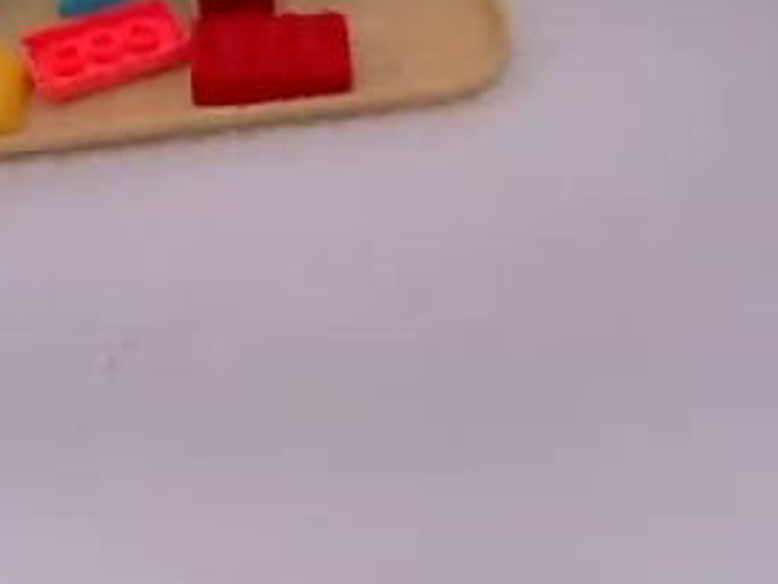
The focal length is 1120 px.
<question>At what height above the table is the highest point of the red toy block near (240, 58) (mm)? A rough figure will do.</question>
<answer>Approx. 25 mm.</answer>
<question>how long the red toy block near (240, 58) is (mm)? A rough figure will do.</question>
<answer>Approx. 62 mm.</answer>
